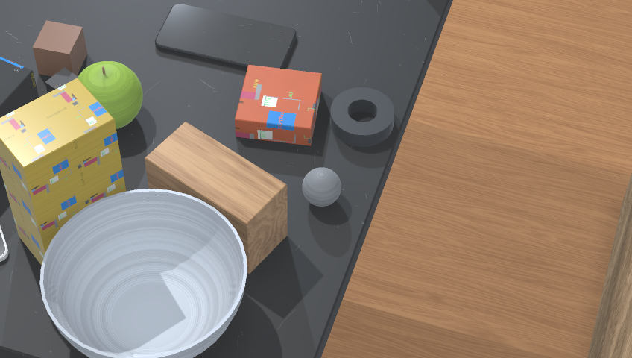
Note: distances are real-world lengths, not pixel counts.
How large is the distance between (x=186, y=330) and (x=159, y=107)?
11.38 inches

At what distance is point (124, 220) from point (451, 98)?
4.328 feet

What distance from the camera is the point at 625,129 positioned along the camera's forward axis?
2.47 metres

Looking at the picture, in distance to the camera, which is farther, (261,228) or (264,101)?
(264,101)

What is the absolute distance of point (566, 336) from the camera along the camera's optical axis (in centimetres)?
218.6

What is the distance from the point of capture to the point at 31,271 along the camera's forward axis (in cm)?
130.3

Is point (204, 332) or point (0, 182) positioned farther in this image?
point (0, 182)

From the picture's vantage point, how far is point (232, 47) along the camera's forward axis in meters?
1.48

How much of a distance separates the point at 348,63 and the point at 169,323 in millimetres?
386

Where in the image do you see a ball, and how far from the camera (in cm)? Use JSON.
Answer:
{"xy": [321, 186], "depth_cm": 132.7}

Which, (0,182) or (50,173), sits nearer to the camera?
(50,173)

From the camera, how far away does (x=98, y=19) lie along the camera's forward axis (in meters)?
1.52

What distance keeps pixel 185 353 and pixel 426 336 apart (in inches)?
41.93

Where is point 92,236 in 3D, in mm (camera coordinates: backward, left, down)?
(-1272, 214, 55)

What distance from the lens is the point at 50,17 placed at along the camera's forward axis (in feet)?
4.99

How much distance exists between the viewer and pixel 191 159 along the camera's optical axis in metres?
1.28

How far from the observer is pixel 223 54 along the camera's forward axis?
58.12 inches

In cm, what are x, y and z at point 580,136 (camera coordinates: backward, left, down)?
(-245.5, -49.0, -7.8)
